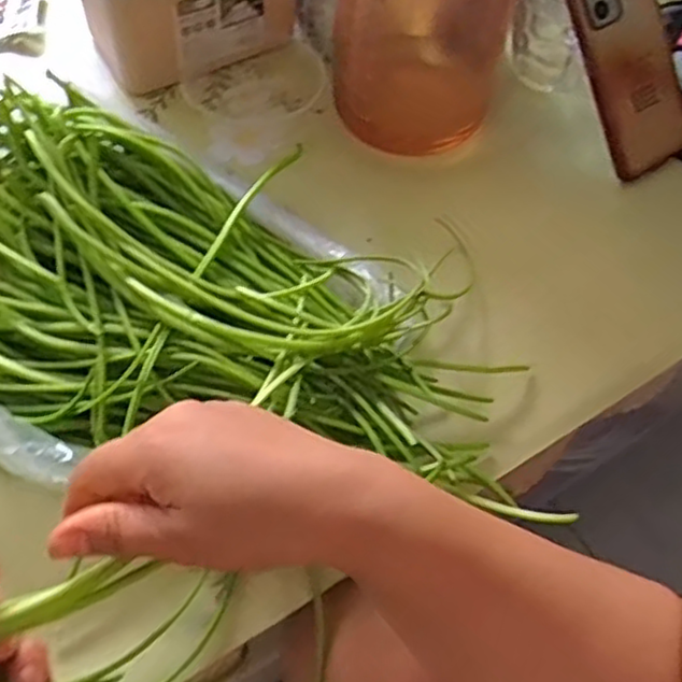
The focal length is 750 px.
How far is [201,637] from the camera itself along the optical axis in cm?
39.5

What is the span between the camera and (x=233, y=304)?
17.32 inches

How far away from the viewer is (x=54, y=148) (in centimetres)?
45.4

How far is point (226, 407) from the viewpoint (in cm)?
33.2

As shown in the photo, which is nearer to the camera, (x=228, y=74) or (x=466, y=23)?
(x=466, y=23)

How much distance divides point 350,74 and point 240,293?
0.19m

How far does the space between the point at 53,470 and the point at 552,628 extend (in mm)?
259

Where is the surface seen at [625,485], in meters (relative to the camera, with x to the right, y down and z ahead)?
(0.644, 0.326, 1.739)

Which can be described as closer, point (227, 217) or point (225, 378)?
point (225, 378)

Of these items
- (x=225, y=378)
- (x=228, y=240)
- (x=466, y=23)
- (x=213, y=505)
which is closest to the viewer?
(x=213, y=505)

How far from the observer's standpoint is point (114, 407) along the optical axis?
0.42 m

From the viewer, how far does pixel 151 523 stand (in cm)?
30.6

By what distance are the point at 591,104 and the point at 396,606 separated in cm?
40.5

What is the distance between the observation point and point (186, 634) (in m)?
0.39

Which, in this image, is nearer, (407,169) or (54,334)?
(54,334)

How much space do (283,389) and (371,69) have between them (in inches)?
9.93

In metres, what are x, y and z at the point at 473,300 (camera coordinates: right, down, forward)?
(0.087, -0.027, 0.492)

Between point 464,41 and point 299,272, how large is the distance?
0.753ft

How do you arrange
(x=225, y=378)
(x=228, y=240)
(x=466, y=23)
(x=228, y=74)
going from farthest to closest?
(x=228, y=74), (x=466, y=23), (x=228, y=240), (x=225, y=378)

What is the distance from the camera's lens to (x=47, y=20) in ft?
2.13

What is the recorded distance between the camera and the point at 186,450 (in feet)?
1.01

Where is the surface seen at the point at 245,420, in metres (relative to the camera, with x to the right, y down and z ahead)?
(-0.042, 0.034, 0.327)

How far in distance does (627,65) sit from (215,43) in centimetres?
31.9
